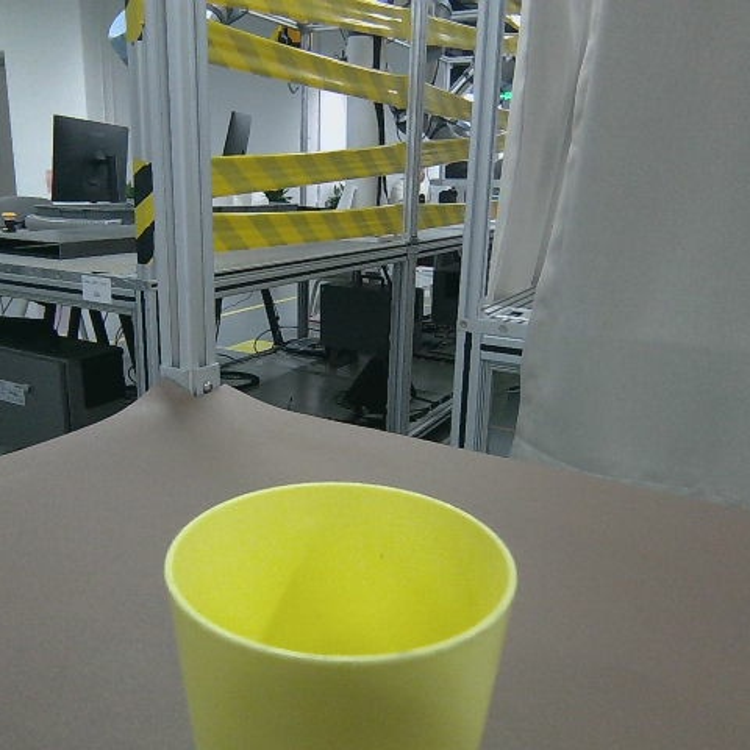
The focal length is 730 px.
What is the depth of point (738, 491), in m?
0.91
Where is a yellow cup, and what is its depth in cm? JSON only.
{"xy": [339, 610], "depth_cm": 20.0}
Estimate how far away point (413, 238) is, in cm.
237.6
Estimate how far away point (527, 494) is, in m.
0.42
